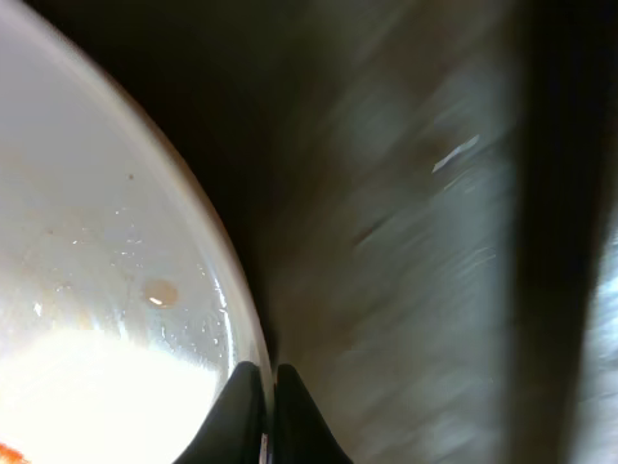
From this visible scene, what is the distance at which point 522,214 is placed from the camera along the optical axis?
0.086 metres

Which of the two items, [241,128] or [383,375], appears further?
[383,375]

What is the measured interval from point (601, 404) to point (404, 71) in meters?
0.089

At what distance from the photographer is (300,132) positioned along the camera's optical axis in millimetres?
82

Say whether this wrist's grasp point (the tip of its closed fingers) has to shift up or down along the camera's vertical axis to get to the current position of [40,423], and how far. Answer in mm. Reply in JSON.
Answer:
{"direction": "down", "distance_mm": 20}

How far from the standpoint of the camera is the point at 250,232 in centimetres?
8.7

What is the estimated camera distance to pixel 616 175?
0.081 metres

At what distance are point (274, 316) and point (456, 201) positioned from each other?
46mm

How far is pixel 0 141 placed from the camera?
0.267ft

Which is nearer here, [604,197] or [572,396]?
[604,197]

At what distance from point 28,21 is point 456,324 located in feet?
0.354

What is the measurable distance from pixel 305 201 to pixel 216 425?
4.4cm

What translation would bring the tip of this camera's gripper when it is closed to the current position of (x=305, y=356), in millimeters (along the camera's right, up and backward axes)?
(9, 4, -9)

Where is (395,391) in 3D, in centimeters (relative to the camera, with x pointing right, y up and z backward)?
(2.2, -4.1, -11.0)

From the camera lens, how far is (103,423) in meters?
0.108

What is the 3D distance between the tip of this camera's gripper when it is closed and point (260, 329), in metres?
0.012

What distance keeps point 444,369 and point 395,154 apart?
56 mm

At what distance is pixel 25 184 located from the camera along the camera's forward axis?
0.278 feet

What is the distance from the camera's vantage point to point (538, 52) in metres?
0.073

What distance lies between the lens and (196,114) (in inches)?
3.20

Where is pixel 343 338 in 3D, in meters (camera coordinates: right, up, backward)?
(0.008, -0.025, -0.100)

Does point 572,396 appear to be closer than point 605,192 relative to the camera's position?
No

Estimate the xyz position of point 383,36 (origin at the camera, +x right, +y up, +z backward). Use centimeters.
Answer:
(1.3, 3.5, -7.5)

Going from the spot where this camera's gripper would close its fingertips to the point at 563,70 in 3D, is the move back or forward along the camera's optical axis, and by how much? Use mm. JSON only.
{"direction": "back", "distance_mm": 20}

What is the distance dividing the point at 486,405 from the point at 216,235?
0.079m
